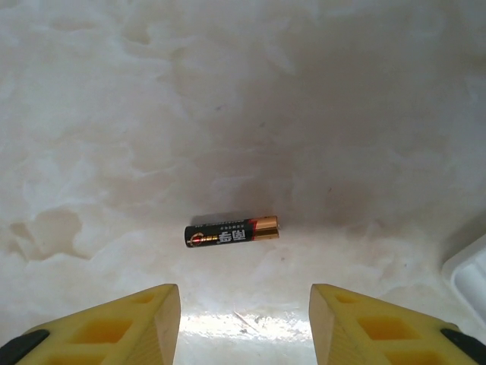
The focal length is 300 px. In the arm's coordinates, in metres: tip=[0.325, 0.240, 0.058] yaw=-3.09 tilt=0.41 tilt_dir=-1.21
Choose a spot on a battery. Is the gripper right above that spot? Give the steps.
Battery: at (255, 228)
Going straight down, the gripper lands at: (257, 253)
Offset right in the picture: about 0.000 m
Offset up in the picture: about 0.014 m
Picture right, in the arm's axes = (cos(yaw), sin(yaw)) = (cos(-3.09), sin(-3.09)) = (-0.999, -0.052)
Picture up, in the arm's axes = (-sin(yaw), cos(yaw)) = (0.052, -0.999)
Move = offset right * picture right + offset up * picture up = 0.000 * (-0.999, -0.052) + 0.014 * (0.052, -0.999) = (0.001, -0.014) m
Target = tip + move = (0.325, 0.240) + (0.001, -0.014) = (0.326, 0.226) m
Length of the move = sqrt(0.001^2 + (-0.014)^2) = 0.014 m
Lined up (within 0.02 m)? 0.014 < 0.02, so yes
